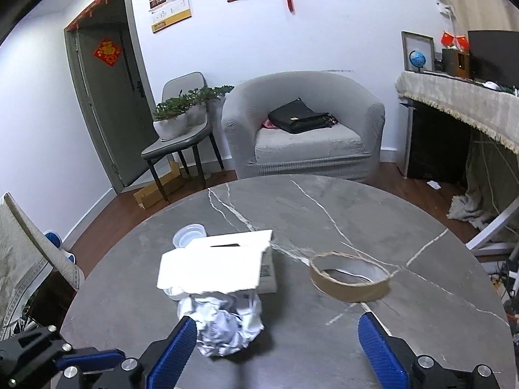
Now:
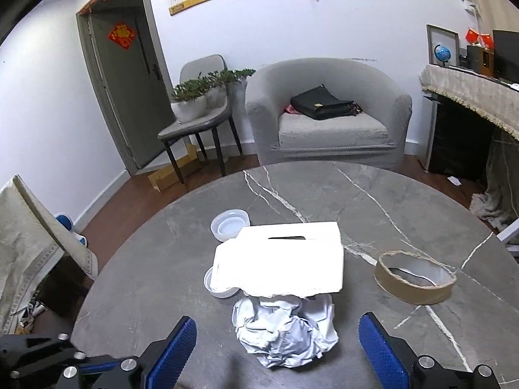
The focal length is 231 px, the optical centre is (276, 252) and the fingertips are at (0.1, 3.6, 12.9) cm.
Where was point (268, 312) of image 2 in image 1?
[201, 307]
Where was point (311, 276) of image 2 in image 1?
[234, 276]
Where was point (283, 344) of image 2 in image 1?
[211, 333]
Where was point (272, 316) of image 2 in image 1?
[203, 309]
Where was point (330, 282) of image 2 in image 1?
[248, 280]
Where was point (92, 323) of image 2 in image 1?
[75, 327]
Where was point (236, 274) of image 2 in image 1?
[174, 275]
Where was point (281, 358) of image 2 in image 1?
[214, 347]
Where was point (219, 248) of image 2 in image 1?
[164, 255]
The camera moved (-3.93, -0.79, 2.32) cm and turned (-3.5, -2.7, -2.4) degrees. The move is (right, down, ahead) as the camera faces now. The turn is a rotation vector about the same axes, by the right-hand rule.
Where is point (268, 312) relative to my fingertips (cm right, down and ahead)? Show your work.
Match in image 1: (201, 307)
Lens distortion: too large to triangulate
Depth ~ 12.4 cm
Right of the camera ~ -0.5 cm
Down from the camera ~ 3.4 cm
Offset = (right, down, depth) - fingertips = (-0.5, 3.4, 12.4) - (0.1, 3.6, 12.9) = (-0.6, -0.2, -0.5) cm
Is that point where the fingertips would close? yes
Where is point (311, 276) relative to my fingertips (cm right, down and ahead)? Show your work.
Match in image 1: (234, 276)
Lens distortion: small
Corrected for the turn = (234, 276) rotated by (3.5, 2.7, 2.4) degrees = (245, 260)
Parallax in x = 245 - 311 = -66 px
Pixels from centre = 245 - 276 = -31 px
Depth = (focal length * move right - pixels from centre * move ahead) / parallax = (231 * (-3.93) - (-31) * 2.32) / (-66) = (-907.83 - (-71.92)) / (-66) = -835.91 / (-66) = 12.7 cm
Right of the camera = (x - centre x) * depth / focal length = (311 - 276) * 12.7 / 231 = 1.9 cm
Down from the camera = (y - centre y) * depth / focal length = (276 - 252) * 12.7 / 231 = 1.3 cm
Offset = (right, down, depth) - fingertips = (1.9, 1.3, 12.7) - (0.1, 3.6, 12.9) = (1.8, -2.3, -0.2) cm
Is that point where the fingertips would close? no
